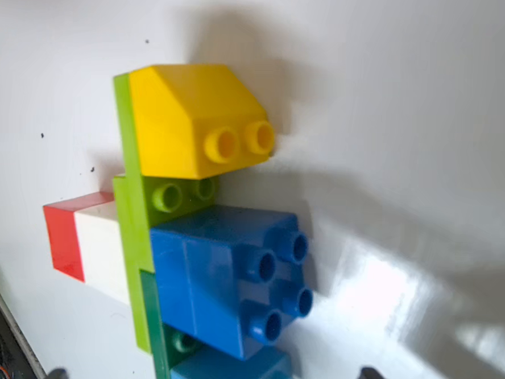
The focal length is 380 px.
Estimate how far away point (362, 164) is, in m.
0.096
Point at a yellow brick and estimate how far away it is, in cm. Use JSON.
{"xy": [206, 134], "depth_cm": 9.7}
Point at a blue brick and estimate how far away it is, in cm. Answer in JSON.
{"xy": [228, 252], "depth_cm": 9.7}
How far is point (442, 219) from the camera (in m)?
0.086
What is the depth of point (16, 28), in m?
0.218
